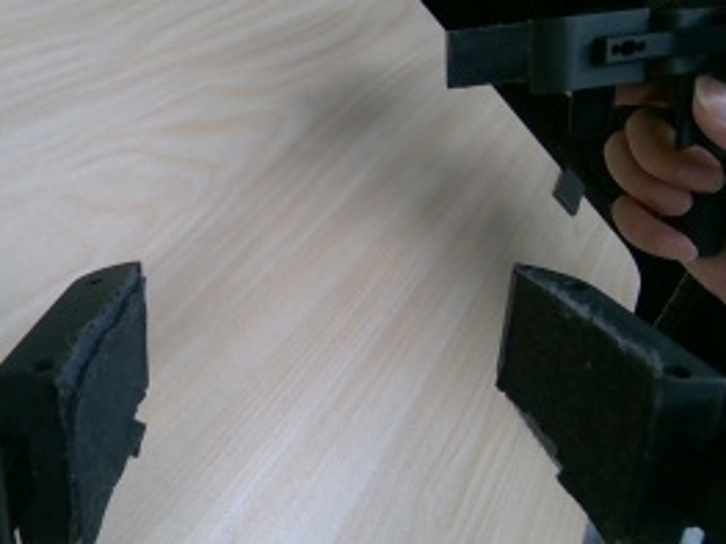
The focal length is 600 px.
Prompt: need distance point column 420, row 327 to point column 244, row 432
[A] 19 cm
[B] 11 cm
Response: [B]

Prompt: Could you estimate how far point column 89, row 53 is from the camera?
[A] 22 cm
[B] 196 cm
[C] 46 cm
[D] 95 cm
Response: [A]

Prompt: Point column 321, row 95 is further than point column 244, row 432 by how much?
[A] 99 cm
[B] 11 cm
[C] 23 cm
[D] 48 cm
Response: [B]

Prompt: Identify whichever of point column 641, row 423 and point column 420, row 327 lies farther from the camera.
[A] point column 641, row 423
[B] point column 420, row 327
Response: [B]

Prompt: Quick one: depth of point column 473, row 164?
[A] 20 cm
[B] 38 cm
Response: [B]

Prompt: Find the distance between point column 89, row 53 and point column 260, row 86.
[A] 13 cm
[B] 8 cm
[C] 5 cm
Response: [B]

